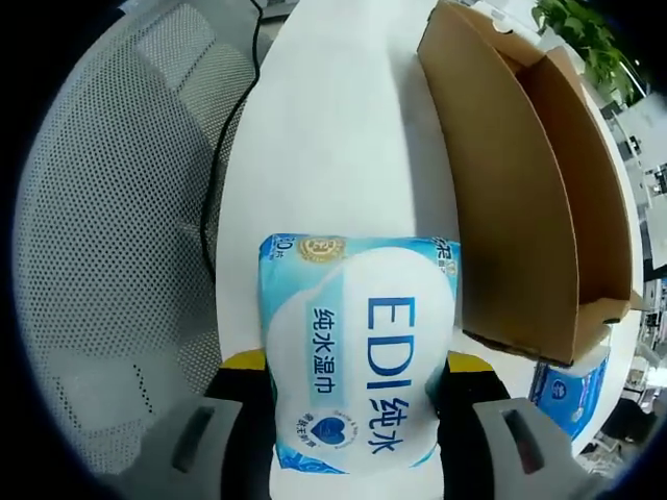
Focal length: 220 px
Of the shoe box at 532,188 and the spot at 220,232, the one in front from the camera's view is the shoe box at 532,188.
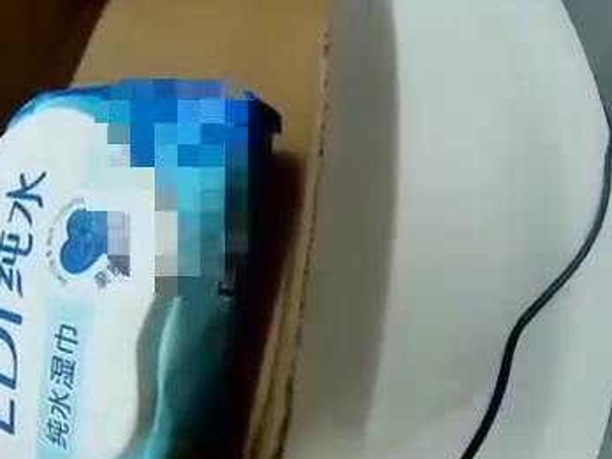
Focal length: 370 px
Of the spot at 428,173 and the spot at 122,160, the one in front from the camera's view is the spot at 122,160.
